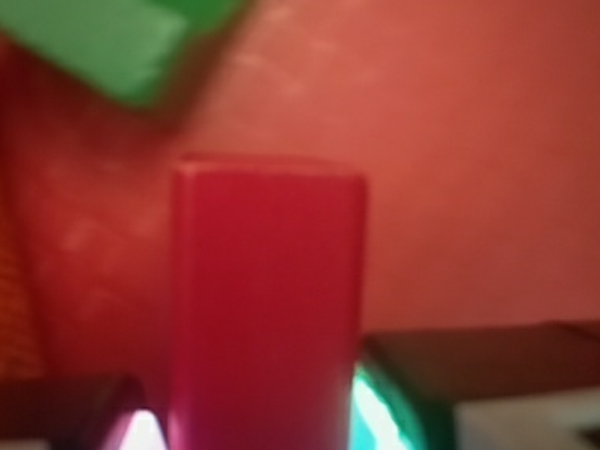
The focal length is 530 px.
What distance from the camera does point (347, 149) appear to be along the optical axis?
90 millimetres

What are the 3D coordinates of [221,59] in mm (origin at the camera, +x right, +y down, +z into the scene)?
(-13, -27, 85)

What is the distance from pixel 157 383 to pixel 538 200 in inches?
2.92

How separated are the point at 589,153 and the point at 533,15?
27 millimetres

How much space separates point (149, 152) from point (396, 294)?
0.049m

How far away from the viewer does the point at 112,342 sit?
0.085 metres

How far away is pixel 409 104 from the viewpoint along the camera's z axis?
0.091m

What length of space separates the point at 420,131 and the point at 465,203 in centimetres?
1.5

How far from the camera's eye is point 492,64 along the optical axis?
0.093m

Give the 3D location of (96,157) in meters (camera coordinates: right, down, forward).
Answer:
(-0.033, -0.011, 0.083)

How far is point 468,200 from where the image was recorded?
95 millimetres

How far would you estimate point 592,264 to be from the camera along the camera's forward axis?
100 mm

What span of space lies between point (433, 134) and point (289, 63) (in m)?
0.028

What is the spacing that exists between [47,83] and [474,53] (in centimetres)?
7.2

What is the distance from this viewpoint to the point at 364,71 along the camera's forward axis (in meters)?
0.090

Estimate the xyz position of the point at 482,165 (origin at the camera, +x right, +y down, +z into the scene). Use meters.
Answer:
(0.032, -0.010, 0.094)

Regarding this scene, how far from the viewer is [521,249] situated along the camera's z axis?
0.318 ft

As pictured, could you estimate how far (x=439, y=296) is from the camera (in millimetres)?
95
